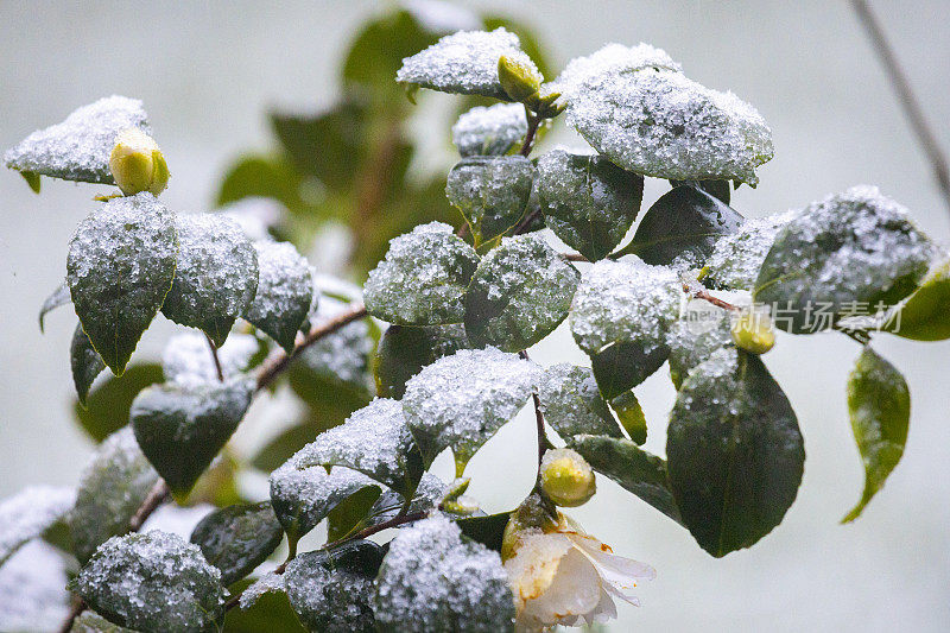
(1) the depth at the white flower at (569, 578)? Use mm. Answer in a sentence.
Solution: In this image, the depth of the white flower at (569, 578) is roughly 360mm.
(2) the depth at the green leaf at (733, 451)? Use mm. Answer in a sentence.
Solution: In this image, the depth of the green leaf at (733, 451) is roughly 337mm.
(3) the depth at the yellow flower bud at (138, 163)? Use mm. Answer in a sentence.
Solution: In this image, the depth of the yellow flower bud at (138, 163) is roughly 375mm.
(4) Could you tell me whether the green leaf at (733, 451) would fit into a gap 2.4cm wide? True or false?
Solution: False.
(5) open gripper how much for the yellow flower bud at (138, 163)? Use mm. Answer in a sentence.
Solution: The yellow flower bud at (138, 163) has a width of 19mm.
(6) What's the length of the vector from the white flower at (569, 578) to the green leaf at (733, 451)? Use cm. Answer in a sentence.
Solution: A straight line from the white flower at (569, 578) to the green leaf at (733, 451) would be 7.2cm long.
